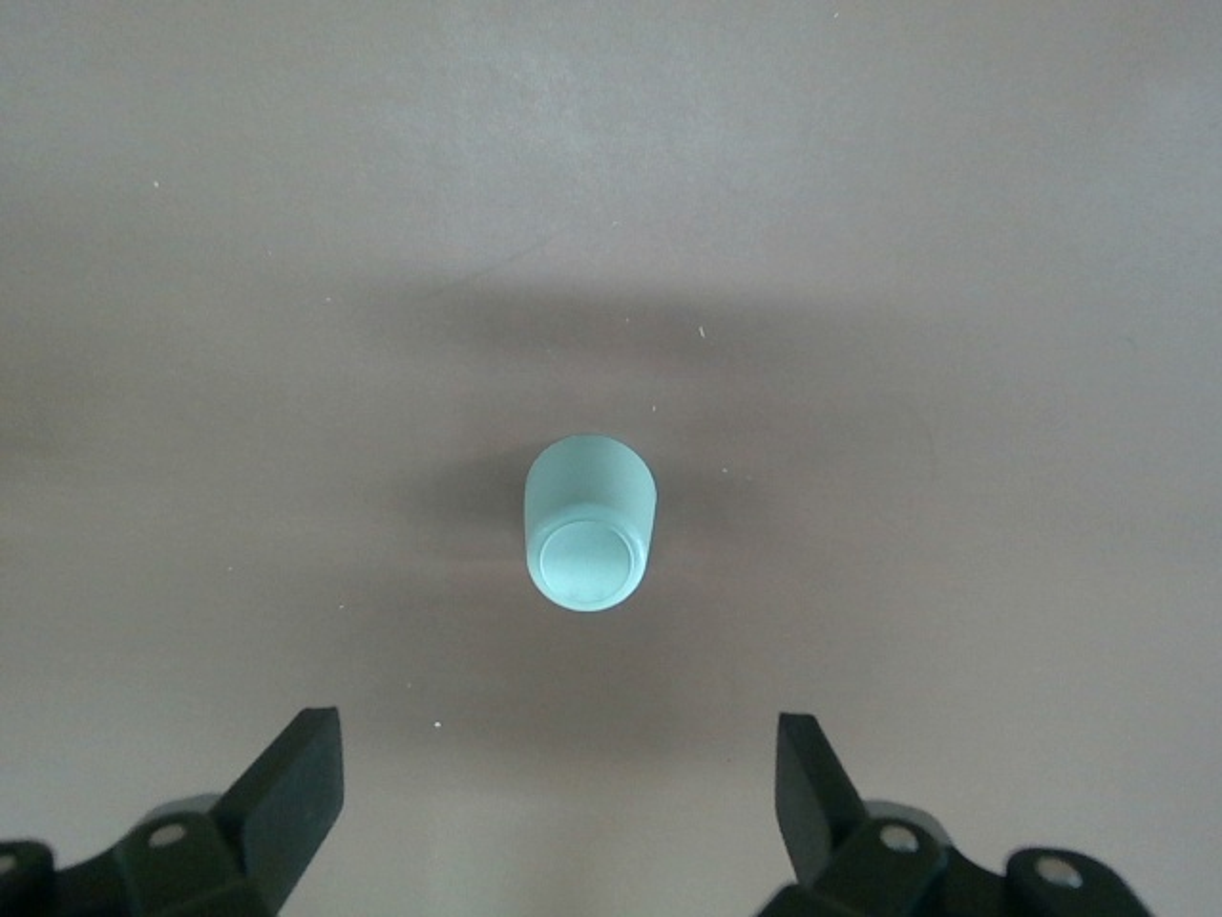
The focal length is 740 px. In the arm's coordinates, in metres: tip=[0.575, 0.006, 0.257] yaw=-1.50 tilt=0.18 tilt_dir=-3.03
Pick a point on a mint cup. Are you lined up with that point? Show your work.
Mint cup: pixel (592, 491)
Spot straight below the gripper: (587, 434)
Offset right in the image ≈ 0.003 m
Offset up in the image ≈ -0.012 m
Image right, in the arm's axes = (cos(yaw), sin(yaw)) = (cos(-1.50), sin(-1.50)) = (0.071, -0.997)
Image up, in the arm's axes = (-sin(yaw), cos(yaw)) = (0.997, 0.071)
Move = offset right × image right + offset up × image up = 0.003 × (0.071, -0.997) + (-0.012) × (0.997, 0.071) = (-0.012, -0.004) m
Goal = tip + move = (0.575, 0.006) + (-0.012, -0.004) = (0.563, 0.002) m
Length of the move = √((-0.012)² + (-0.004)²) = 0.013 m
Lined up (within 0.02 m)? 0.013 < 0.02, so yes
